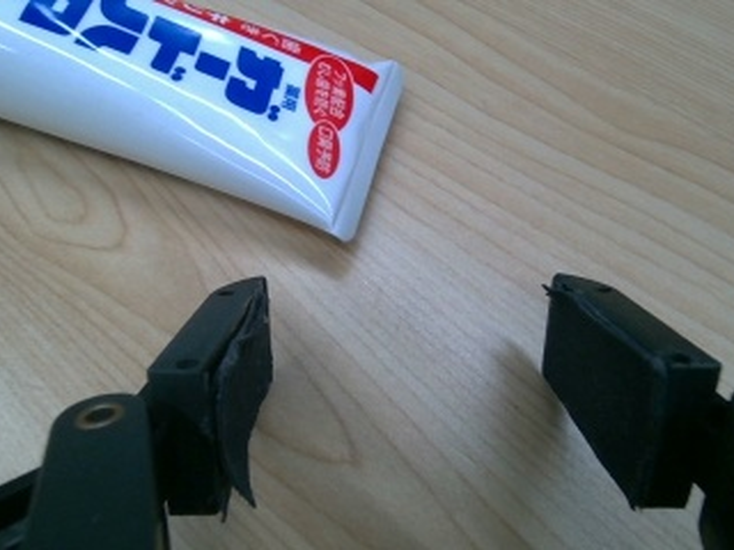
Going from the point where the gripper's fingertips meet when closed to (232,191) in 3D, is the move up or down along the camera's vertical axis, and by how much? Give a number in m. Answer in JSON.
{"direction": "up", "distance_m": 0.029}

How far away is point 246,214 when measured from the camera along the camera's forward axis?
12.9cm

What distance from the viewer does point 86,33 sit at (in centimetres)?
11.6

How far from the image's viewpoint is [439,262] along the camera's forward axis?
0.124 metres

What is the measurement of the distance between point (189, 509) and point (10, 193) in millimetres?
107

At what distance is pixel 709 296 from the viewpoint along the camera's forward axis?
0.403 feet

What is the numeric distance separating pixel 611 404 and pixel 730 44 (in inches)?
6.57

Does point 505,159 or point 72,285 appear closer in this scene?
point 72,285

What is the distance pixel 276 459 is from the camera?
0.100m

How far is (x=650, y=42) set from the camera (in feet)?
0.563

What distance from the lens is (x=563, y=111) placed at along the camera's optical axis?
15.3 cm

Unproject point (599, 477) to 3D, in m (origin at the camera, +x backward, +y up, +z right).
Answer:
(-0.101, -0.041, 0.048)

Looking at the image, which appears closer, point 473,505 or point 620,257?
point 473,505

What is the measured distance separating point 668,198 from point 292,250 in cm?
10.4

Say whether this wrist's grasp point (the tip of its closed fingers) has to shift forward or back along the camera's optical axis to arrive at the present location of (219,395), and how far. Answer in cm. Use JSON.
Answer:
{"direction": "back", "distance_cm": 4.7}

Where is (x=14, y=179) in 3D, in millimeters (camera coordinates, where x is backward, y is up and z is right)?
(-132, 25, -94)

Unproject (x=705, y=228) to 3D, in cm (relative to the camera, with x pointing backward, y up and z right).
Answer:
(-13.3, 1.3, 9.1)

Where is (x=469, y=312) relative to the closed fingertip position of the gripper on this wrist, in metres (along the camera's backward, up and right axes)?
(-0.006, 0.000, 0.015)

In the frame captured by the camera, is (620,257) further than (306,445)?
Yes

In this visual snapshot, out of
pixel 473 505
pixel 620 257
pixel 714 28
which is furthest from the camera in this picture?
pixel 714 28

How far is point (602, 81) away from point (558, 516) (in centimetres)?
13.3

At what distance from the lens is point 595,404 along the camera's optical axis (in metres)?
0.079

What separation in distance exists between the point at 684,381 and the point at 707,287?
0.077 m

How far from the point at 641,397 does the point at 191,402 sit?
0.196ft

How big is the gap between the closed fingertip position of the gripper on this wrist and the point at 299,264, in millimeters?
30

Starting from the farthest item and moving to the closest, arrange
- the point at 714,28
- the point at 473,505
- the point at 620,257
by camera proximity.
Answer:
the point at 714,28, the point at 620,257, the point at 473,505

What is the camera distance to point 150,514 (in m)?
0.048
